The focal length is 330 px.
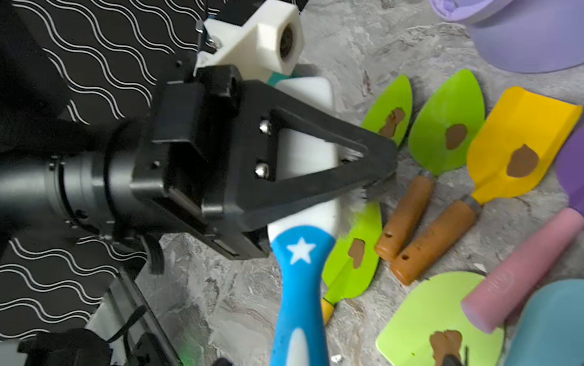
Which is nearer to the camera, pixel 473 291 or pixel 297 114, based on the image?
pixel 297 114

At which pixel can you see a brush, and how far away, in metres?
(302,336), 0.114 metres

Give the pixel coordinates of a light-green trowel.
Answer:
(415, 331)

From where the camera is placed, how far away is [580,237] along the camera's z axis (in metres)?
0.208

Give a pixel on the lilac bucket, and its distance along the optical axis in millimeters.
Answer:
[568, 3], 214 millimeters

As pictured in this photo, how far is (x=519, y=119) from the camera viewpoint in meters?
0.263

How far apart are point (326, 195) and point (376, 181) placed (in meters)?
0.024

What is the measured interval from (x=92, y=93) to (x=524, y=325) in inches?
25.47

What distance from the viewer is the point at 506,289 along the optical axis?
0.199 meters

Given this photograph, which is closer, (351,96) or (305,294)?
(305,294)

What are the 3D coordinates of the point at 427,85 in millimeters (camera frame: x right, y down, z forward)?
(161, -107, 372)

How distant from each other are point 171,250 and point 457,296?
0.472 meters

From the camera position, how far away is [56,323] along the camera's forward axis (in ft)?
2.034

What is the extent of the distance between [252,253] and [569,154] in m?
0.243

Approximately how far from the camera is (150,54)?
62.2cm

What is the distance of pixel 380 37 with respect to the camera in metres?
0.478

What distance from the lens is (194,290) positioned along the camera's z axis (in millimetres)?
486

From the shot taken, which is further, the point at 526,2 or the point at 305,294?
the point at 526,2

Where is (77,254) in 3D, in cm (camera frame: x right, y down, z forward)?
(-36.0, 11.6, 61.9)

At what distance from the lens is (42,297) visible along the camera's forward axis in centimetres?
60.2
